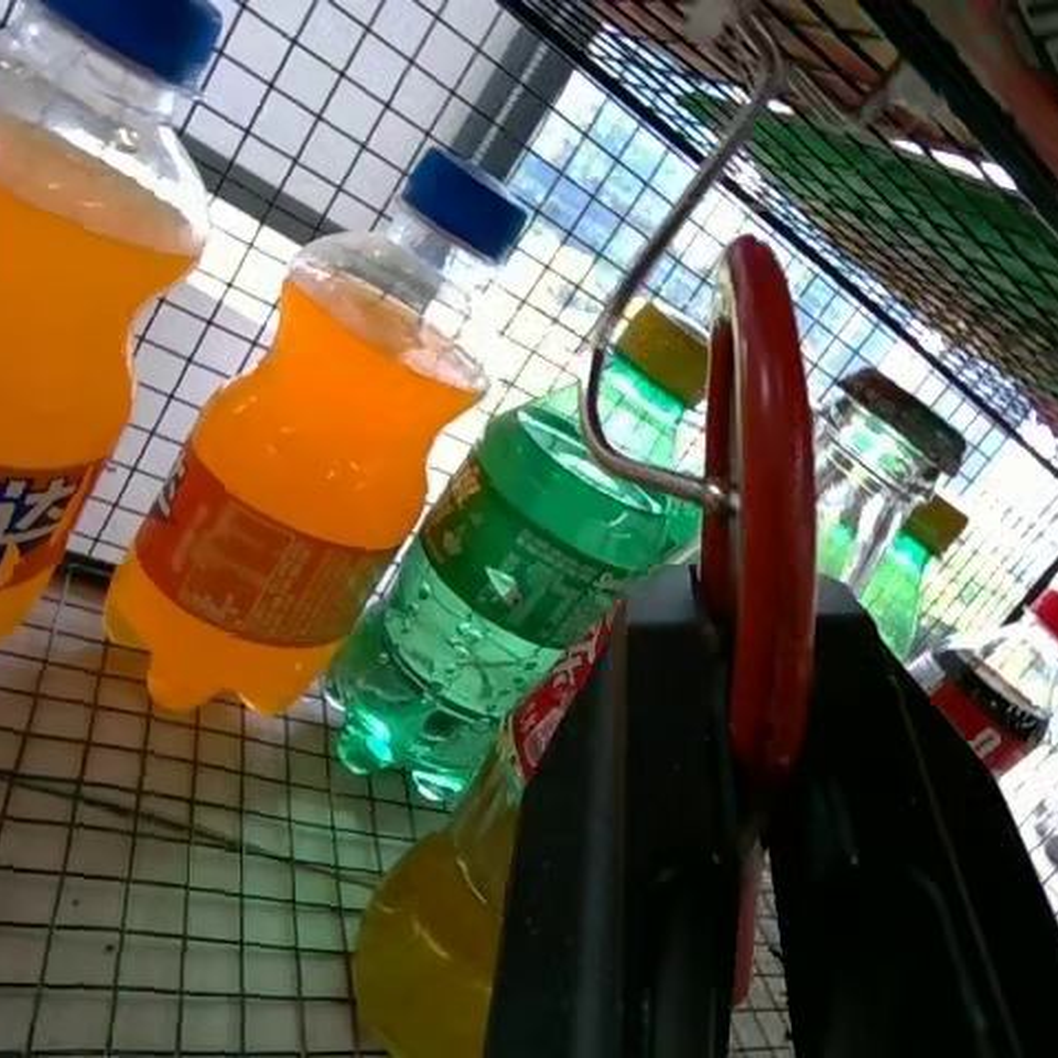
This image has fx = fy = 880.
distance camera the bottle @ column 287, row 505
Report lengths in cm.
22.3
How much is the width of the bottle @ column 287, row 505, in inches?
2.4
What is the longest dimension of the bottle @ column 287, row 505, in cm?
17.2
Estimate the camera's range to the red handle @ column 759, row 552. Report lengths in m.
0.062
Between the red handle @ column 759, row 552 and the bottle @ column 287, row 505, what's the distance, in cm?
19.0
